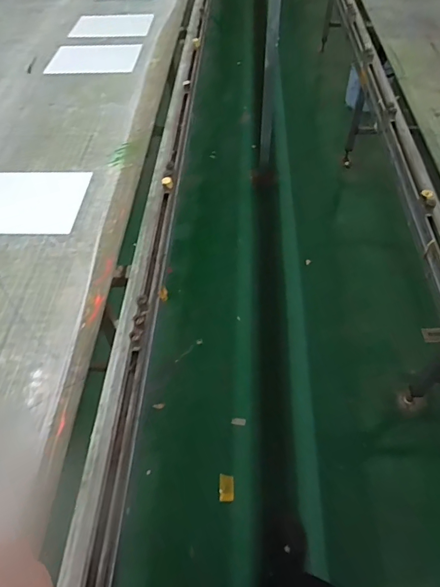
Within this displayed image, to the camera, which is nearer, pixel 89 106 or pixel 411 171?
pixel 411 171

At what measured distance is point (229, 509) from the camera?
1286 millimetres

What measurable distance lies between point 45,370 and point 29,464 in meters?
0.19

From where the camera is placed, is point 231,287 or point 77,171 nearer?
point 77,171

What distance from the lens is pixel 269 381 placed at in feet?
5.03

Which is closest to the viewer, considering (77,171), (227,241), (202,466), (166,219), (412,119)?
(166,219)

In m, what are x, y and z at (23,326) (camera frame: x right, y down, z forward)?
(-0.418, 0.070, 0.840)

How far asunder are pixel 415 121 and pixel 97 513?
1379 millimetres

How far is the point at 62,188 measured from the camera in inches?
44.00

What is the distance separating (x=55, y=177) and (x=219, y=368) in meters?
0.94

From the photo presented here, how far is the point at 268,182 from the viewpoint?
92.66 inches

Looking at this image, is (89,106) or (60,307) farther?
(89,106)

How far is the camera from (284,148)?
2276mm

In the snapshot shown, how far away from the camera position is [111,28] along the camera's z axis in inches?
69.77

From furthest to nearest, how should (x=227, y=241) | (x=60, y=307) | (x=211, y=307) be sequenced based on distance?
1. (x=227, y=241)
2. (x=211, y=307)
3. (x=60, y=307)

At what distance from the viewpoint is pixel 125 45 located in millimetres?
1658

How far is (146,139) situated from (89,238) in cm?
42.1

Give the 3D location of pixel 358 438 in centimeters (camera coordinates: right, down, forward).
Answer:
(57.5, 60.0, 163.7)

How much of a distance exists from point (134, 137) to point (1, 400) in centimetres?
85.5

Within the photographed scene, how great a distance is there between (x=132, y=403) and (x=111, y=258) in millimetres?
389

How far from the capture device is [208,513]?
51.02 inches

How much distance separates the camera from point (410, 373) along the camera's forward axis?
149.2cm

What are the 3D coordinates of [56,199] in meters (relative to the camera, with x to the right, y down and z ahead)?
(-0.455, -0.264, 1.103)
